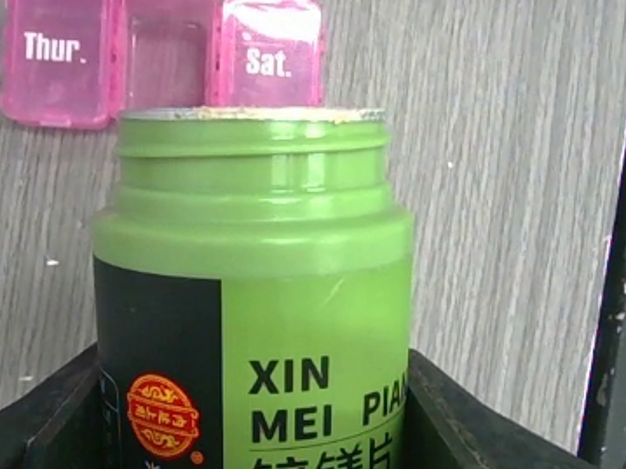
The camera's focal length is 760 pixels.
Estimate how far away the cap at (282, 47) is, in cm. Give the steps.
True size ≈ 2.9 cm
Opposite edges: (218, 47), (323, 47)
Size in the image = 323 - 218 = 105 px
Distance from the camera = focal length × true size / size in the image = 760 × 2.9 / 105 = 21.0 cm
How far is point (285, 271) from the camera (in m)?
0.093
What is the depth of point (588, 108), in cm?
24.2
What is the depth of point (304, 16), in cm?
20.7
